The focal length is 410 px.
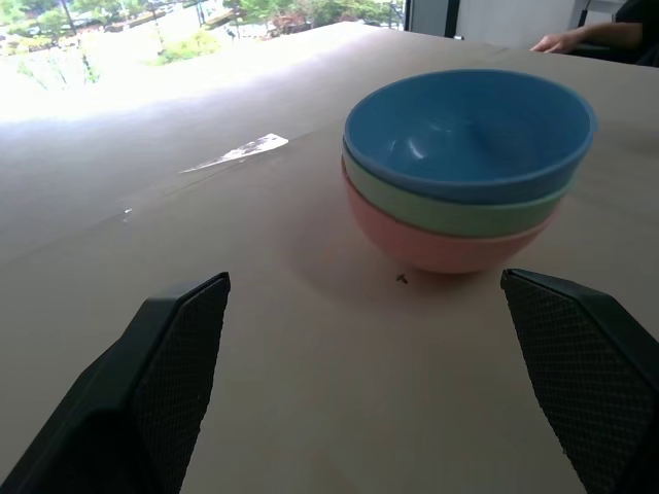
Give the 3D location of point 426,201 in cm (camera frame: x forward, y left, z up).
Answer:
(19.5, -4.6, 2.3)

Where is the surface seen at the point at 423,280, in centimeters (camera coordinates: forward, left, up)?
(26.0, -5.9, -2.0)

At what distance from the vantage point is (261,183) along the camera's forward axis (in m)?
0.384

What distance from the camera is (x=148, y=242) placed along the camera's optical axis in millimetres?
321

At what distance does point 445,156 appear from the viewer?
0.287 metres

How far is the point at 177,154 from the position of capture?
1.464 feet

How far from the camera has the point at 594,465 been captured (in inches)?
2.67

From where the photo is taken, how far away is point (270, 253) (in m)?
0.297

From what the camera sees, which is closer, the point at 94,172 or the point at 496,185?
the point at 496,185

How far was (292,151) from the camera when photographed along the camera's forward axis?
43.5cm

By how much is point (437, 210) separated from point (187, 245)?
7.89 inches

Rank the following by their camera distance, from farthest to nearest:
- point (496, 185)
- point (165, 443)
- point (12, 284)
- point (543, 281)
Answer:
point (12, 284)
point (496, 185)
point (543, 281)
point (165, 443)

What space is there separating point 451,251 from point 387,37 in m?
0.753

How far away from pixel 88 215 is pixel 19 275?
81 mm

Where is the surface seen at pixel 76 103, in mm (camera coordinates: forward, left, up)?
(618, 389, 223)

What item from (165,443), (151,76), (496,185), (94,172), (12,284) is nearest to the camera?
(165,443)

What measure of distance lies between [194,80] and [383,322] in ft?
1.947

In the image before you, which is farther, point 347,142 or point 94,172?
point 94,172

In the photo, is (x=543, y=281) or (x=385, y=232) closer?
(x=543, y=281)

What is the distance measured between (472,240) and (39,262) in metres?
0.312

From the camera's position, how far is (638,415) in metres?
0.061

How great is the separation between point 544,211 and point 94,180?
0.409 metres

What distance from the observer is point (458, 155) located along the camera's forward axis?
11.21 inches
